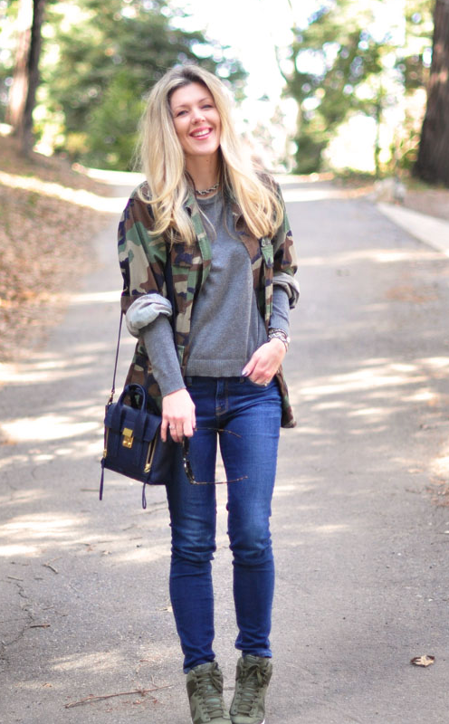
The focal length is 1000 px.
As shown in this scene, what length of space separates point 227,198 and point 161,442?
2.77ft

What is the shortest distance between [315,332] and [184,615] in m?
6.94

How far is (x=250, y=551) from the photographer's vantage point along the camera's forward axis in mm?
3294

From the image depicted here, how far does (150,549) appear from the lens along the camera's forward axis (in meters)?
5.12

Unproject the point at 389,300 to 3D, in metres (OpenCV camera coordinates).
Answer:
(1.86, -0.69, 11.35)

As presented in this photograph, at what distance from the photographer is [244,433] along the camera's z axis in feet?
10.7

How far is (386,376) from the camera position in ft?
27.7

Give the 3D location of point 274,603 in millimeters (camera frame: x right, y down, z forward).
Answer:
(223, 1072, 4422)

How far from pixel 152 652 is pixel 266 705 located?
0.63m

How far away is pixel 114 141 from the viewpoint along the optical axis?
32.9 meters

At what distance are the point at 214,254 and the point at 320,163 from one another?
113 feet

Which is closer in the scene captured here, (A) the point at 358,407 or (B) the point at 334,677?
(B) the point at 334,677

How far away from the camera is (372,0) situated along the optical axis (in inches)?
1097

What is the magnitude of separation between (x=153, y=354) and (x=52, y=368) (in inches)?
239

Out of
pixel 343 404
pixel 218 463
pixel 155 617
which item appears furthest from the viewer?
pixel 343 404

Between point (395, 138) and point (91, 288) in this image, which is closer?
point (91, 288)

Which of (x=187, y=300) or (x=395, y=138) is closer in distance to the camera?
(x=187, y=300)

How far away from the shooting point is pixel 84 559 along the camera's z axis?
498 centimetres

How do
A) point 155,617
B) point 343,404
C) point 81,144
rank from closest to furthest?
point 155,617 < point 343,404 < point 81,144

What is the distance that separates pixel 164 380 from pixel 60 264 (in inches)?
447

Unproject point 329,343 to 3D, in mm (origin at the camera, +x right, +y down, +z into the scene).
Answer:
(1011, -177, 9650)

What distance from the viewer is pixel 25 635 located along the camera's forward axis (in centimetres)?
414

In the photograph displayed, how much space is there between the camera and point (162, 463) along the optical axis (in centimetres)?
327
